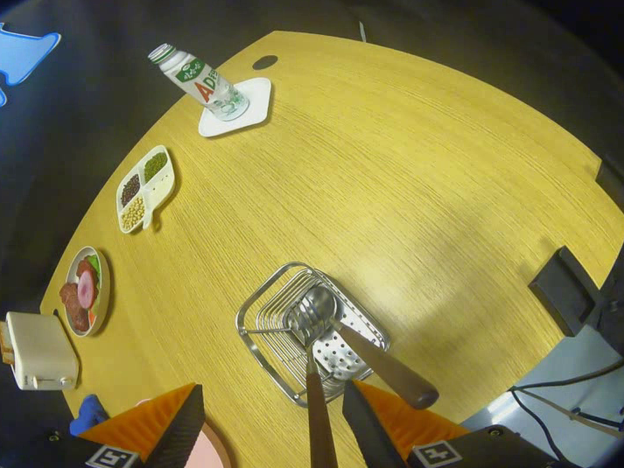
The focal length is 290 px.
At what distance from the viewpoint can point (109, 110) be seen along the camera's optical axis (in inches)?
19.66

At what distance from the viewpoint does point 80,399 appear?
1.314ft

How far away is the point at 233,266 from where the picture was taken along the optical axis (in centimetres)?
34.8

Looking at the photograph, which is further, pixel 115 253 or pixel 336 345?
pixel 115 253

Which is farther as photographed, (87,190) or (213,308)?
(87,190)

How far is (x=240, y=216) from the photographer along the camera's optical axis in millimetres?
374

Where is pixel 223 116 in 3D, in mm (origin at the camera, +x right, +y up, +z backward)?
(-145, 243, -452)

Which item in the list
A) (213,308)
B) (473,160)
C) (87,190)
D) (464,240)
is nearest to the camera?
(464,240)

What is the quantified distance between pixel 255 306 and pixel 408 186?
231 mm

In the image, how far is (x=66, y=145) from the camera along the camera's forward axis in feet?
1.545

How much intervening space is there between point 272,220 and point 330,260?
9.8 cm

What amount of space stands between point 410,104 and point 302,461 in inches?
20.39

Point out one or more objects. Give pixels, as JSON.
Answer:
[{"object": "wire holder", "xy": [268, 301]}]

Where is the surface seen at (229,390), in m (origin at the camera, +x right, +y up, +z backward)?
(-0.095, -0.213, -0.284)

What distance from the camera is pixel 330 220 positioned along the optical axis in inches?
12.54

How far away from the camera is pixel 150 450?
0.056 metres

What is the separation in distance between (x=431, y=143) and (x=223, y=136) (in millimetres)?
336

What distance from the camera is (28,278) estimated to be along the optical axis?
0.565 metres
